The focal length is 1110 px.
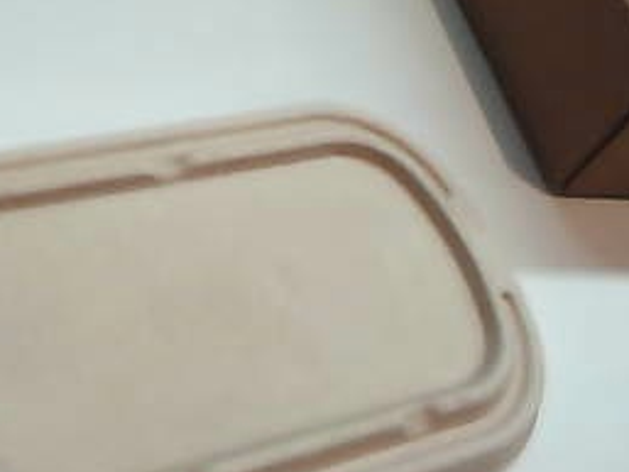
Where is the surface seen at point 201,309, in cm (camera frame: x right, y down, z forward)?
(-2.8, 1.9, 28.0)

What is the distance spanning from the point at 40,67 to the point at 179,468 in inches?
5.27

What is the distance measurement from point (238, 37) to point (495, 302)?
12.2 cm

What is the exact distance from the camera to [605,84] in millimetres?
366

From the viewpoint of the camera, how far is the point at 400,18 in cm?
40.7

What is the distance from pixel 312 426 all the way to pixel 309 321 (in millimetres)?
30

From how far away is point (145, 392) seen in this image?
260 millimetres

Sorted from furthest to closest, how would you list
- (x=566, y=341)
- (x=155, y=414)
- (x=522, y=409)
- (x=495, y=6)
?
(x=495, y=6) > (x=566, y=341) > (x=522, y=409) > (x=155, y=414)

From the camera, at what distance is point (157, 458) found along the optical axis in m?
0.251

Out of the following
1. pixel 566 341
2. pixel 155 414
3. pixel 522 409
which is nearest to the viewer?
pixel 155 414

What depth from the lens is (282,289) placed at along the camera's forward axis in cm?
29.5

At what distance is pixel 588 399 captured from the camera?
0.337 meters

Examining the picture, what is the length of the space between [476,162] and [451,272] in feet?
0.218

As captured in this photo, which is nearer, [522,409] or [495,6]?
[522,409]

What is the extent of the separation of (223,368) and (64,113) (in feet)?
0.309

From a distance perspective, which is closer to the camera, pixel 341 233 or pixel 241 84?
pixel 341 233

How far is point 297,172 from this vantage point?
32.1cm

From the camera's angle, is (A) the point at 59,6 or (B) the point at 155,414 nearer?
(B) the point at 155,414

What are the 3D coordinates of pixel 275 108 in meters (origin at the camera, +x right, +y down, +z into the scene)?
(-0.012, -0.041, 0.354)

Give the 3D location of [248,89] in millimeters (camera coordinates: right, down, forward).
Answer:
(-21, -47, 354)

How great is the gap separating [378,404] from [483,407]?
0.100ft

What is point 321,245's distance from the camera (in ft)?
1.015

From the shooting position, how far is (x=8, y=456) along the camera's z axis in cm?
23.6
